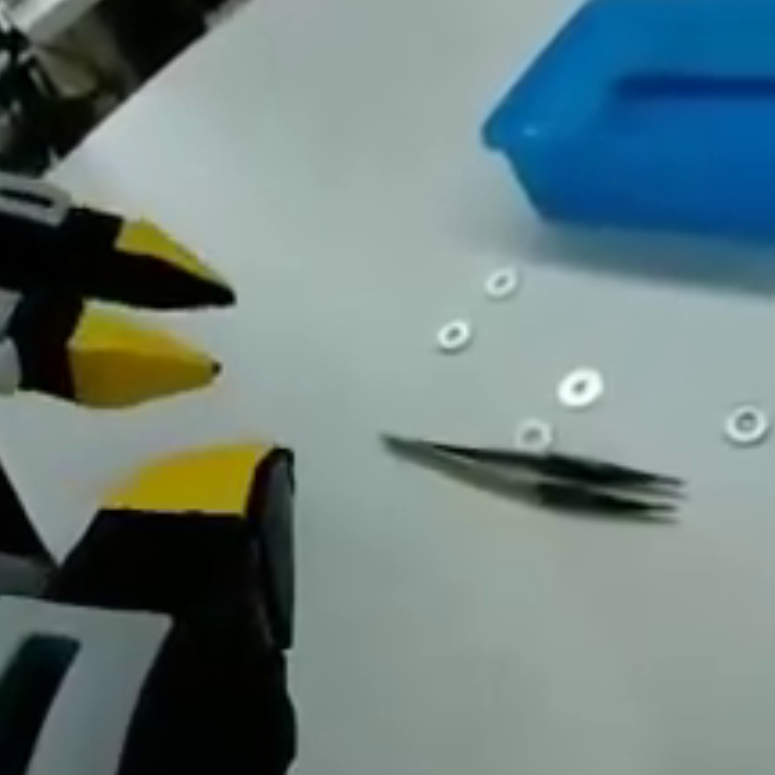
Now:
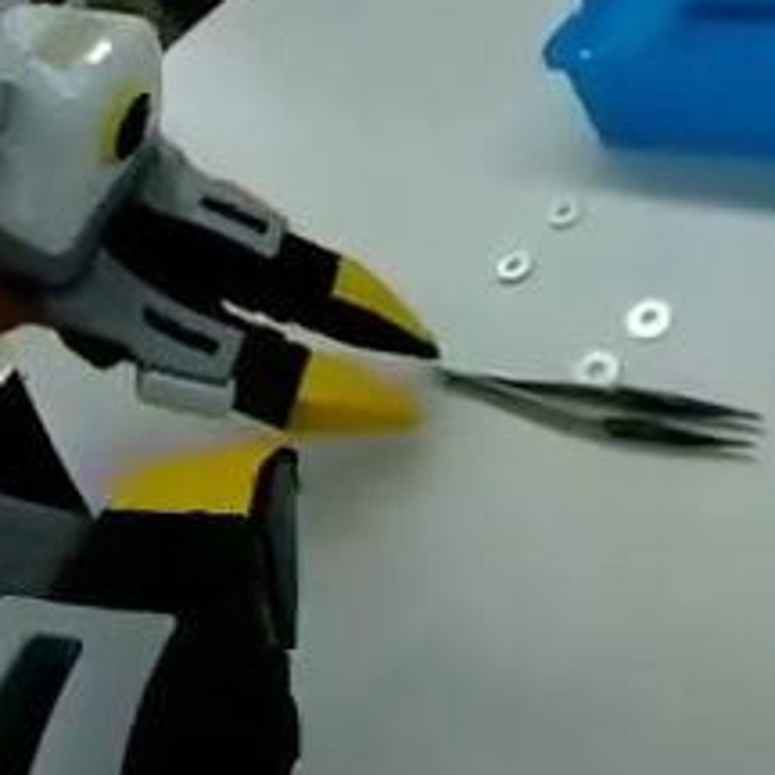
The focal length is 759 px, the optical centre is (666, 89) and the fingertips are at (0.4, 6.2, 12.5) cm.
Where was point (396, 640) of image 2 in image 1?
[350, 687]
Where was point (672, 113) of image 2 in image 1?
[606, 191]
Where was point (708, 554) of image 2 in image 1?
[637, 610]
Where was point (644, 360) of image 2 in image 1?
[575, 428]
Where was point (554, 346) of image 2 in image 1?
[492, 413]
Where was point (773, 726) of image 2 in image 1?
[705, 767]
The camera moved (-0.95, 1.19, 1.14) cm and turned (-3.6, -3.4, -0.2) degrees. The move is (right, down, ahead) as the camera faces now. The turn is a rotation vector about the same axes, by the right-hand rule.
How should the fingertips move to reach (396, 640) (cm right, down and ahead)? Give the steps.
Same point in image 1: (350, 687)
Lens distortion: too large to triangulate
Depth ≈ 17.8 cm
Right of the camera ≈ -8.3 cm
Down from the camera ≈ 17.0 cm
Offset = (right, down, depth) − fingertips = (-8.3, 17.0, 17.8) − (0.4, 6.2, 12.5) = (-8.7, 10.8, 5.3) cm
Would closing now pinch that exact spot? no
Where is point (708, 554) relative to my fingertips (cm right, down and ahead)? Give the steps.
Same point in image 1: (637, 610)
Lens distortion: too large to triangulate
Depth ≈ 18.4 cm
Right of the camera ≈ 1.2 cm
Down from the camera ≈ 13.0 cm
Offset = (right, down, depth) − fingertips = (1.2, 13.0, 18.4) − (0.4, 6.2, 12.5) = (0.8, 6.8, 5.9) cm
Would closing now pinch that exact spot? no
